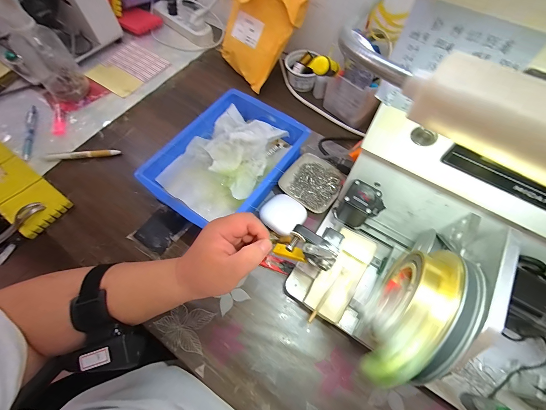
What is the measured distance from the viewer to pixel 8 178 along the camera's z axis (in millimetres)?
466

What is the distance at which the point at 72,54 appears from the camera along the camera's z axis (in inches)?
22.76

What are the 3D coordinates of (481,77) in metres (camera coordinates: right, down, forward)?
(0.058, -0.035, 0.072)

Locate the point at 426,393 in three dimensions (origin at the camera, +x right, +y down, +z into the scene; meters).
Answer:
(0.199, 0.243, 0.332)

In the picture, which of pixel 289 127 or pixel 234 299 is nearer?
pixel 234 299

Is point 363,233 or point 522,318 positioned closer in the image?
point 522,318

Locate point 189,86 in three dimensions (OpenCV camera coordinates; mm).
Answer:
(-197, -278, 604)

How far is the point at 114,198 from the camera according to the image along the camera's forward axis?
1.539 ft

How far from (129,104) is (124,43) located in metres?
0.238

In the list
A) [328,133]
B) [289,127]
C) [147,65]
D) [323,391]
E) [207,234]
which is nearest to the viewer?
[207,234]

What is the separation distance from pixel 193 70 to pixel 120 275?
1.709 feet

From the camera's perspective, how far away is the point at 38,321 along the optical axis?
0.258m

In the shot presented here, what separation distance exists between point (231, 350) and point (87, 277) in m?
0.203

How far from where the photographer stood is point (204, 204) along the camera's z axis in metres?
0.430

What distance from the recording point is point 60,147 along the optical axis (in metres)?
0.517

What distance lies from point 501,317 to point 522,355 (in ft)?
0.826

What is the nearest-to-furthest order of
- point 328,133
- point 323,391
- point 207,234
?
point 207,234 < point 323,391 < point 328,133

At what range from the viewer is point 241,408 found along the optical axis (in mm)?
327

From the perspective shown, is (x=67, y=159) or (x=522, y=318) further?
(x=67, y=159)

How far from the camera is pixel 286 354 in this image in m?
0.352

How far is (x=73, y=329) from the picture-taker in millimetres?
267

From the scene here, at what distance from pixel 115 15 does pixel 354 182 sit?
2.353 ft

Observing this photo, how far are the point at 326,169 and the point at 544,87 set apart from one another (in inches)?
15.88
